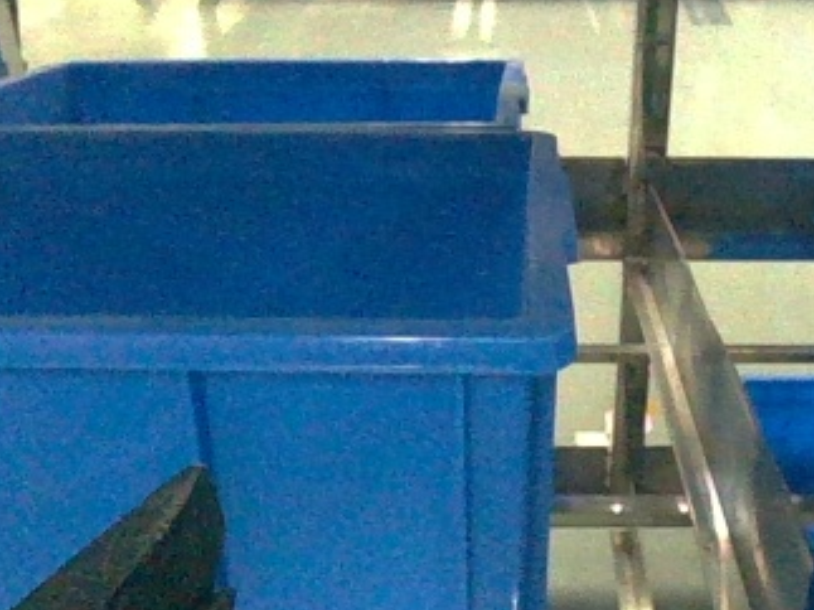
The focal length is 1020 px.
Determine if the end effector, advanced 50 centimeters along its pointing direction, would still be short of the blue box at x=379, y=376.
No
On which side, left or right, of the fingers is the blue box at x=379, y=376?
Left
